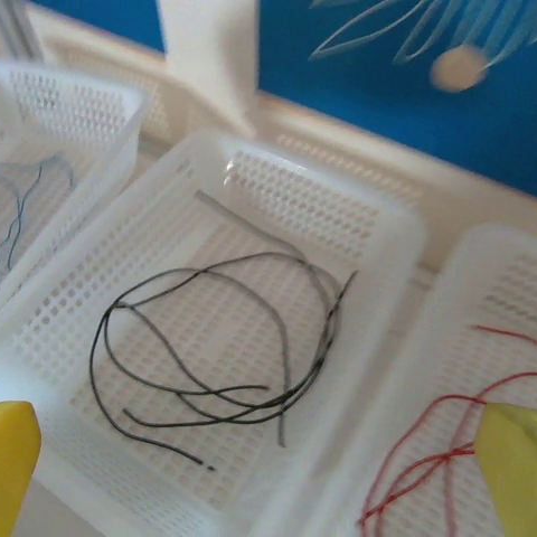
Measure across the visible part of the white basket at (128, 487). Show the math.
True span ≈ 34.9 cm
Edges: (57, 493), (340, 174)
Apparent span = √((340 - 57)² + (493 - 174)²) = 426 px
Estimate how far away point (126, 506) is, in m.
0.28
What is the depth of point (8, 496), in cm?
8.5
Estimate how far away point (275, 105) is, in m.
0.48
